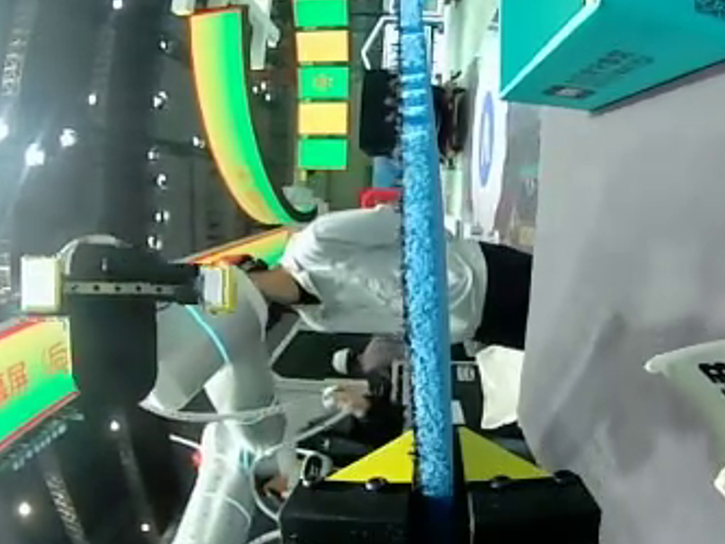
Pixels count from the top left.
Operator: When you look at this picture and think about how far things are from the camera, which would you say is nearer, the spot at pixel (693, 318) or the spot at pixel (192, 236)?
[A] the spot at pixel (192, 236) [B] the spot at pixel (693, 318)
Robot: B
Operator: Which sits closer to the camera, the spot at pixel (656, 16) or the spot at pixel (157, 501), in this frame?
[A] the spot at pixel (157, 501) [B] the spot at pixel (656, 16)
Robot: B
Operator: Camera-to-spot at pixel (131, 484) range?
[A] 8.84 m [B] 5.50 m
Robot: B
